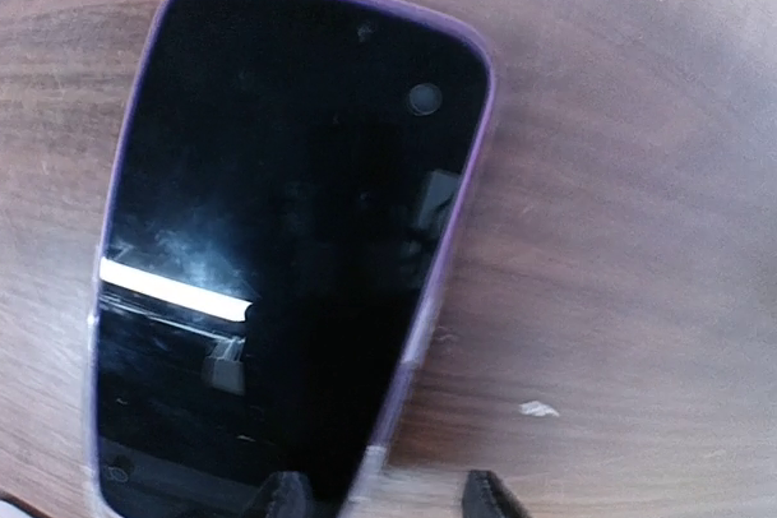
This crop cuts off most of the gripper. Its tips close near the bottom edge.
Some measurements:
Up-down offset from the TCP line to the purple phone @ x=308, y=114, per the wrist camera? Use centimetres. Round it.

Roughly 8 centimetres up.

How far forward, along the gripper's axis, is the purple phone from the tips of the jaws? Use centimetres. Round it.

About 4 centimetres.

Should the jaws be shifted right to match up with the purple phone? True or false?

false

